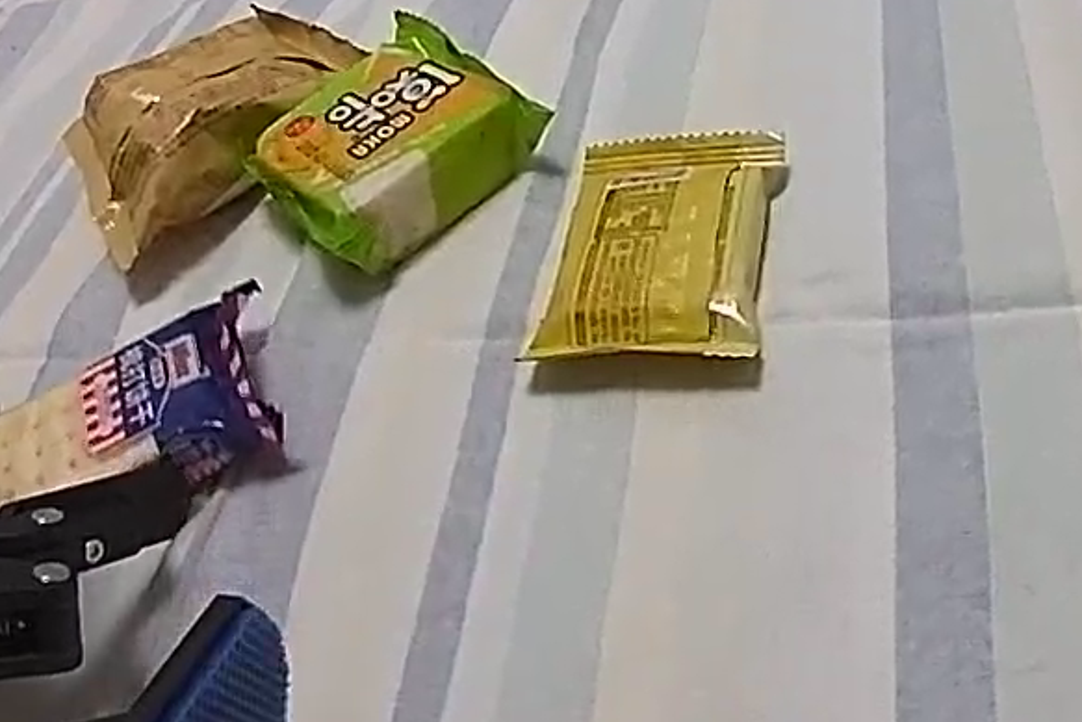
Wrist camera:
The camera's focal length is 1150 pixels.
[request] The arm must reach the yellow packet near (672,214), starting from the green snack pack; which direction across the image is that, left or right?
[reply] Right.
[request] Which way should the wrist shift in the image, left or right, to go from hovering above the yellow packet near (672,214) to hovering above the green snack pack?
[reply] Left.
